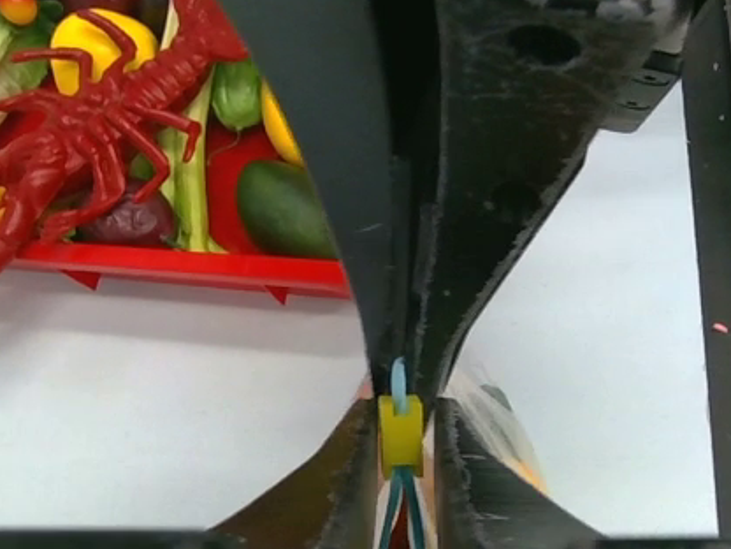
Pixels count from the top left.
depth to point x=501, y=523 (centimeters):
8
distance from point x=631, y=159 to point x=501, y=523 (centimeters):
43
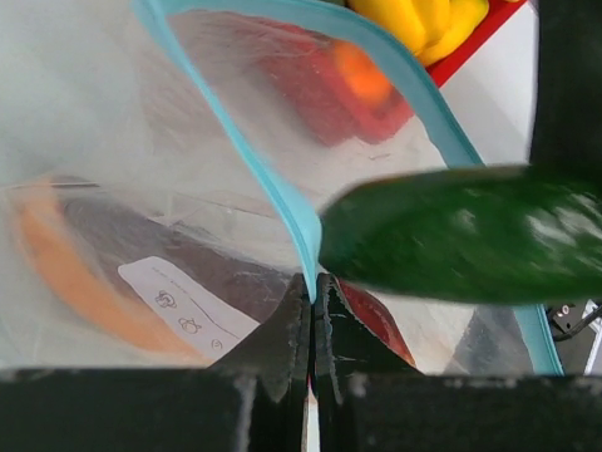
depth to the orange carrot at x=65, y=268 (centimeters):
30
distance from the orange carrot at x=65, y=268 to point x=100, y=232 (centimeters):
3
